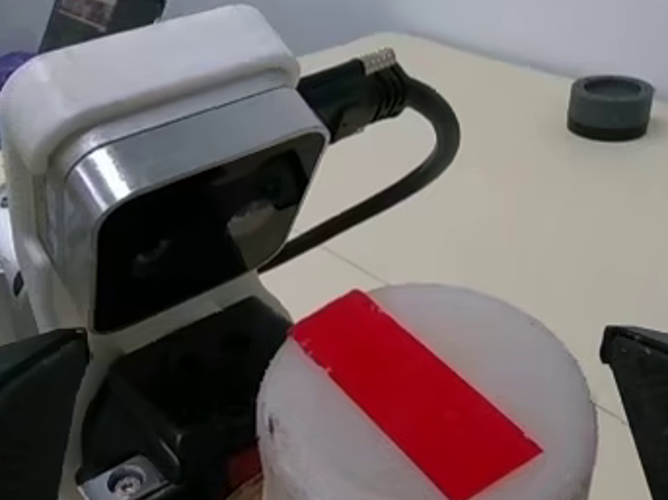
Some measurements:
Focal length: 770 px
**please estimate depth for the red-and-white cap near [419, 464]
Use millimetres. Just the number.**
79

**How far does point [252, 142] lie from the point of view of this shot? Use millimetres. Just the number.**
108

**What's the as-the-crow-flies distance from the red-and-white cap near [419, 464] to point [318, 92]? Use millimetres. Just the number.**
80

